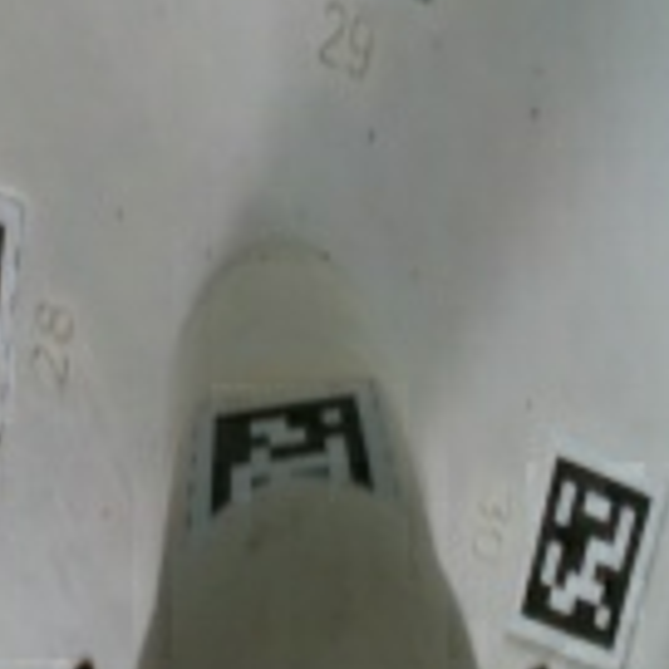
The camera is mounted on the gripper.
what is distance of the surface at (209, 31) to the camera
I need it in cm.
13.2 cm.
Who is nearer to the camera, the surface at (553, 440) or the surface at (81, 194)?
The surface at (81, 194).
How much distance separates the camera from the surface at (332, 41) (cm)?
13.5 cm.
Could you check which is nearer to the camera, the surface at (51, 51) or the surface at (459, 509)?
The surface at (51, 51).
Please tell me the depth of the surface at (425, 184) as seen from the camera. I need it in cm.
14.2 cm.
